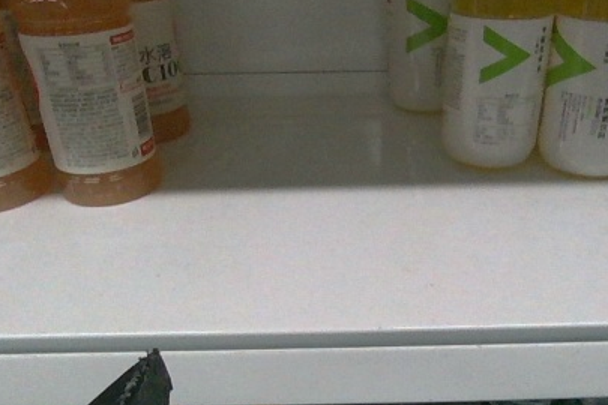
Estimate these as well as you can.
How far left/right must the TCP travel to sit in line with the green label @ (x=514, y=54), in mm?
Right 89 millimetres.

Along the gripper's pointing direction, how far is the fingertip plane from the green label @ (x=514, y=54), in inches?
12 inches.

